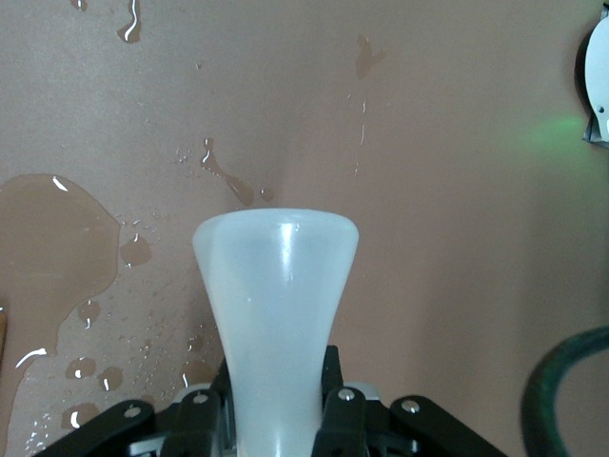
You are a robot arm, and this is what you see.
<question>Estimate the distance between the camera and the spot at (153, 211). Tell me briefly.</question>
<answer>Estimated at 27.1cm.</answer>
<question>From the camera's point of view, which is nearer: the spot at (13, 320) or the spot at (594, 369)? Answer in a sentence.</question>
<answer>The nearer one is the spot at (13, 320).</answer>
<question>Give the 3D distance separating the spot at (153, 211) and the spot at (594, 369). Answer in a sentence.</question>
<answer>It's about 63.9cm.</answer>
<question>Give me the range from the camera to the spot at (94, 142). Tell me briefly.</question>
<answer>Somewhere near 25.2cm.</answer>
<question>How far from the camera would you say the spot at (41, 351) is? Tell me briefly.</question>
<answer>24.5cm from the camera.</answer>
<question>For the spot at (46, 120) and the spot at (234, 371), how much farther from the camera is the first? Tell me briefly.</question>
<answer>About 10.8cm further away.</answer>
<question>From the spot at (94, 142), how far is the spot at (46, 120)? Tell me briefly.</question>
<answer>Roughly 3.0cm in a straight line.</answer>
